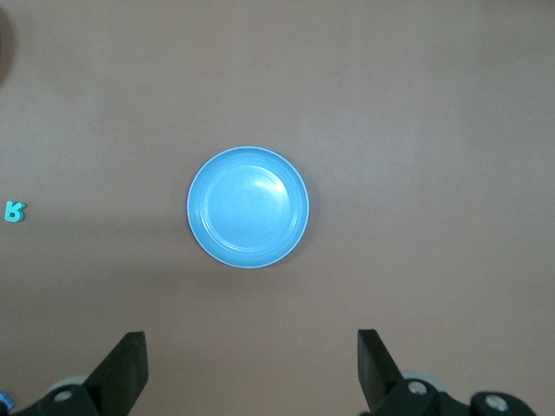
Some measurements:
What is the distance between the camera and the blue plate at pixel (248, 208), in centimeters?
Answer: Roughly 59.9 cm.
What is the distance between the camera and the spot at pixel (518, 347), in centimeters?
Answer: Roughly 61.0 cm.
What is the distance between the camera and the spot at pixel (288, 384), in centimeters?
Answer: Roughly 61.9 cm.
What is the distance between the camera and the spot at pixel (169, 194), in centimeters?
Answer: Roughly 60.5 cm.
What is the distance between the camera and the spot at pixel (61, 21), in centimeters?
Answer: Roughly 59.0 cm.
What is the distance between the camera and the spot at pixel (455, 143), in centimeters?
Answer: Roughly 59.3 cm.
